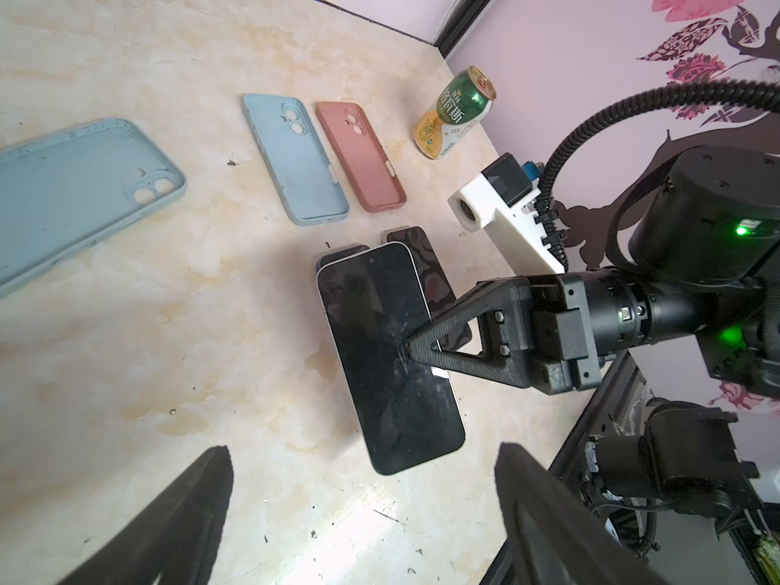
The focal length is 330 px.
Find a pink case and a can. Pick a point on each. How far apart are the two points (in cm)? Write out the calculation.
Pink case: at (368, 169), depth: about 41.7 cm
Can: at (459, 108), depth: about 44.5 cm
Difference across the image: about 15.1 cm
Depth difference = 44.5 - 41.7 = 2.8 cm
Distance = sqrt(difference across the image^2 + depth difference^2) = sqrt(15.1^2 + 2.8^2) = 15.4 cm
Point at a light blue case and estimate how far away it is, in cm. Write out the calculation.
Position in the image: (277, 114)
Edge pixels: (267, 95), (324, 222)
Size in the image = sqrt((324 - 267)^2 + (222 - 95)^2) = 139 px
Physical size: about 15.4 cm
Depth = focal length * physical size / size in the image = 330 * 15.4 / 139 = 36.6 cm
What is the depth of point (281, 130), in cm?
36.0
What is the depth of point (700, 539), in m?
0.516
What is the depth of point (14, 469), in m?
0.166
